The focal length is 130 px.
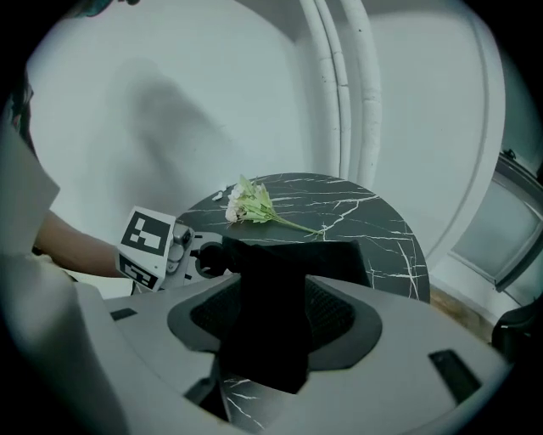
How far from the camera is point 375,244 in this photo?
21.9 centimetres

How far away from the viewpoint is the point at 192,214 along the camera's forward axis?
496 mm

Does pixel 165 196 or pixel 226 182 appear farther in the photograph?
pixel 226 182

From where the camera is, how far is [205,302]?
61mm

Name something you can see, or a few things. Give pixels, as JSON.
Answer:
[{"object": "bag", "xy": [277, 324]}]

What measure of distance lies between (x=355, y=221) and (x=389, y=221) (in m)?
0.093

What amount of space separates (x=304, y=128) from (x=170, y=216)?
3.073 feet

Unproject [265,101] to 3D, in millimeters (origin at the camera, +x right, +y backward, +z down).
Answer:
(-34, -560, -614)

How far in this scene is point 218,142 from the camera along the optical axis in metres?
0.527

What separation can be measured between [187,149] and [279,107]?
56.1 cm

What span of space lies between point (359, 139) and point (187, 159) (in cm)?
77.5

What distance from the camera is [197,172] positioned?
52.4 cm

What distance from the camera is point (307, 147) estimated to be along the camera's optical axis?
0.857 meters

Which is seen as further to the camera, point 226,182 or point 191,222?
point 226,182

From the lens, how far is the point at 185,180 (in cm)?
50.2

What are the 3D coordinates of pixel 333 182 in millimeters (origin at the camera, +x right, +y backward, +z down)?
(234, -452, -125)

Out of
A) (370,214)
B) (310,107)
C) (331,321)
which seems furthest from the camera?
(310,107)

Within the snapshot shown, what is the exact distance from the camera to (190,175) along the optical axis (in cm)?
50.8
